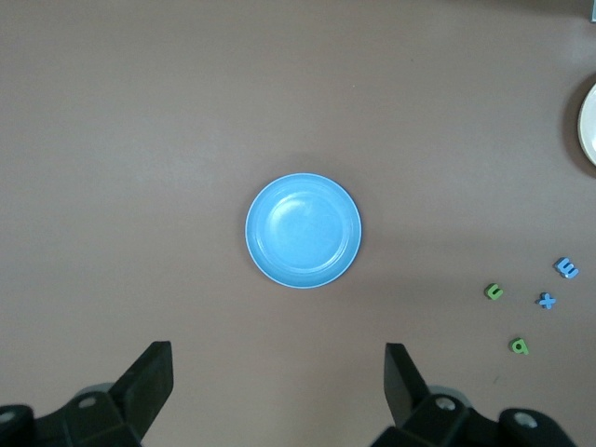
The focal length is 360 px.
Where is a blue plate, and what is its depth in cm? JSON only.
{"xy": [304, 231], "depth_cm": 64.5}
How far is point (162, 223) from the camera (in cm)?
64.6
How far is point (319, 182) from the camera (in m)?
0.629
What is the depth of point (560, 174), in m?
0.643
